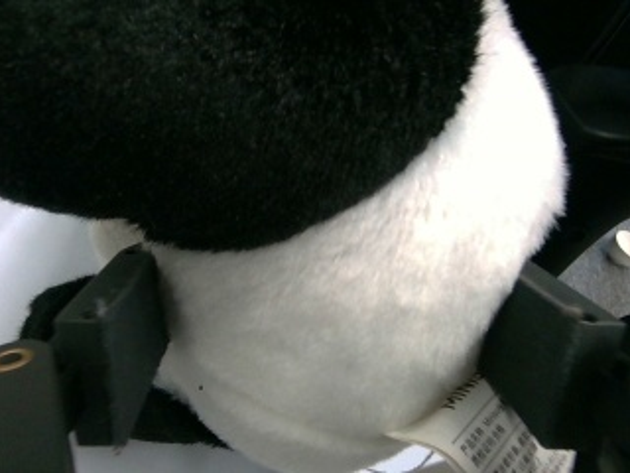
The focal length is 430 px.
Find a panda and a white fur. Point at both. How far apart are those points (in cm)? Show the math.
Panda: at (308, 142), depth: about 6.5 cm
White fur: at (329, 322), depth: about 8.3 cm
Gap in the image plane: about 3.1 cm
Depth gap = 8.3 - 6.5 = 1.8 cm
Straight-line distance = sqrt(gap in the image plane^2 + depth gap^2) = sqrt(3.1^2 + 1.8^2) = 3.6 cm
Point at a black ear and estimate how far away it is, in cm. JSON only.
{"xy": [209, 121], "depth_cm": 6.1}
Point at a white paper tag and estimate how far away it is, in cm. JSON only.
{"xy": [473, 430], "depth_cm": 7.9}
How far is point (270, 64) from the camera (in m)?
0.061
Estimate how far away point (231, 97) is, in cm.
6.0
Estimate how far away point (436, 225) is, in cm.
7.9
